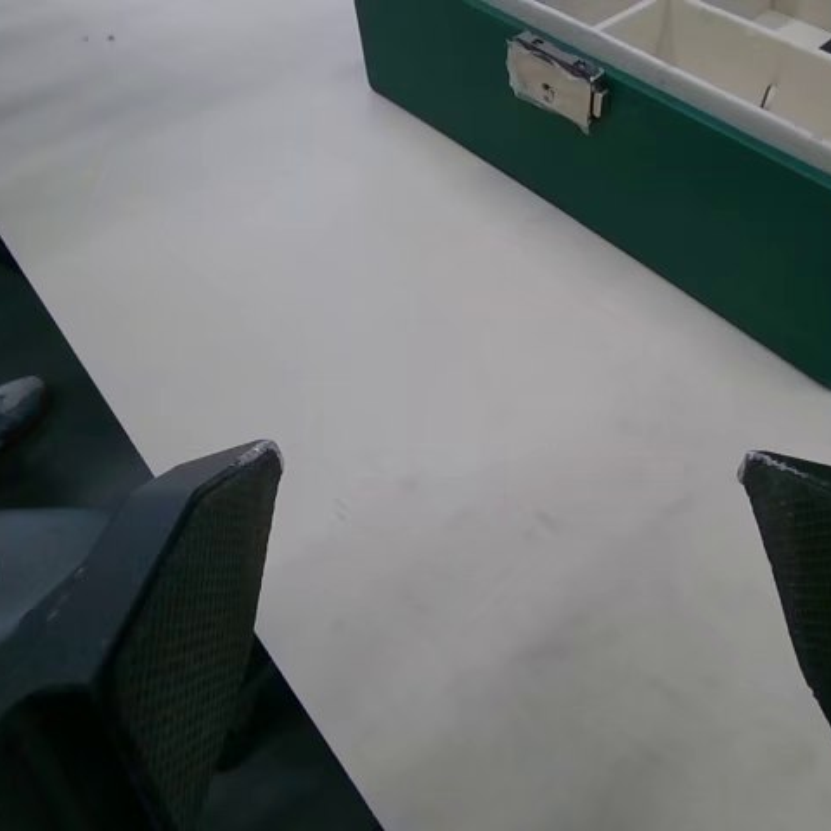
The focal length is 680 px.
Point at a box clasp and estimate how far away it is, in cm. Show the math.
Location: (558, 78)
Endpoints: (538, 106), (567, 54)
Size in pixels = √((567 − 538)² + (106 − 54)²) = 60 px
Real size ≈ 1.7 cm
Distance from the camera = focal length × real size ÷ size in pixels = 680 × 1.7 ÷ 60 = 19.3 cm
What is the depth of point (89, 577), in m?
0.063
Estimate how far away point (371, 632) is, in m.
0.162
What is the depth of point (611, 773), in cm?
13.9
